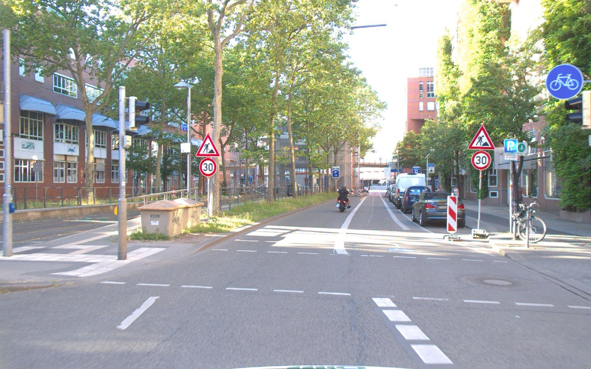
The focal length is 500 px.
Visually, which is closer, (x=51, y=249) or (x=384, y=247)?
(x=51, y=249)

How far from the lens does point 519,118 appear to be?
26540 millimetres

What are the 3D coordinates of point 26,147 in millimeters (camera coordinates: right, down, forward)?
(-25248, -3023, 45726)

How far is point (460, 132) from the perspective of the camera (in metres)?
30.4

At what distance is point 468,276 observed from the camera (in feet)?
28.7

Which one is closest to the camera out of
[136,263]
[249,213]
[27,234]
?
[136,263]

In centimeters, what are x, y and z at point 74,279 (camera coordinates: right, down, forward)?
(-358, 149, 787)

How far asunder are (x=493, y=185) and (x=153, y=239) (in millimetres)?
33919

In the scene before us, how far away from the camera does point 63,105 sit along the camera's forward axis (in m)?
51.1

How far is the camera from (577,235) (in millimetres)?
15997

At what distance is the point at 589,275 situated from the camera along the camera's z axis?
882 centimetres

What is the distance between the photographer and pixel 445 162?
54.9 m

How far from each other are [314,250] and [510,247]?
492cm

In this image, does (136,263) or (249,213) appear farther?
(249,213)

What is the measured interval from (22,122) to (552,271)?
4745cm

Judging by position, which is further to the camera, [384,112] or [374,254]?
[384,112]

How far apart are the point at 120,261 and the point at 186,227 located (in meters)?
4.83

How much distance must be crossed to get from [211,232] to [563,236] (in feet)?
35.4

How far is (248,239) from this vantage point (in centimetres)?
1404

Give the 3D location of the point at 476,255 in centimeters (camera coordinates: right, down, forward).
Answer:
(410, 164, 1156)

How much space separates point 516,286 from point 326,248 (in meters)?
5.20

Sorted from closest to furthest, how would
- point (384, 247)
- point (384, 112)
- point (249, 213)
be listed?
point (384, 247) < point (249, 213) < point (384, 112)

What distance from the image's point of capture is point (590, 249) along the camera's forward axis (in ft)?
40.0
